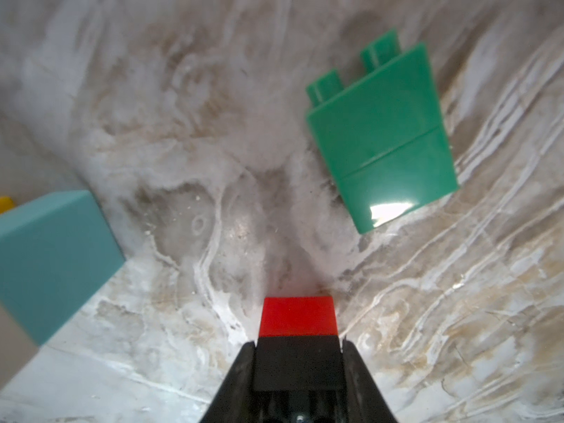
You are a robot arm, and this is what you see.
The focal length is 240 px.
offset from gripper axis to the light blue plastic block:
left: 0.078 m / up: 0.047 m
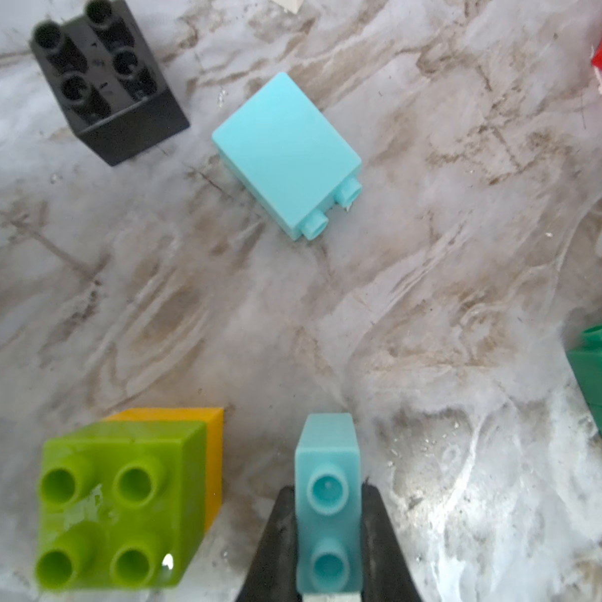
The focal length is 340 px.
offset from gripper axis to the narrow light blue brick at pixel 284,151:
left: 0.015 m / up: 0.082 m
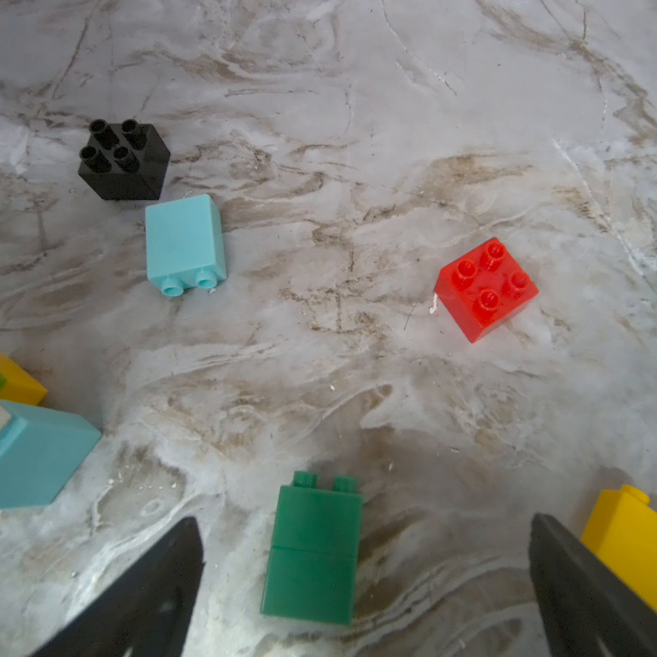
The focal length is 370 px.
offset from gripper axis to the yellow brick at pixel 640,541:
right: 0.097 m / down: 0.035 m
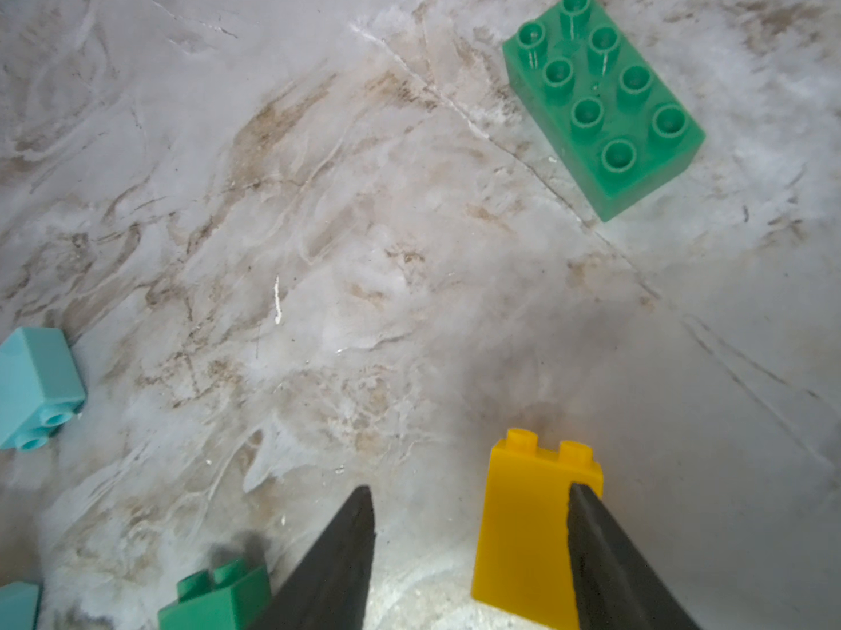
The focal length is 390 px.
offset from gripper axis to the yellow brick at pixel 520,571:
right: 0.013 m / down: 0.024 m
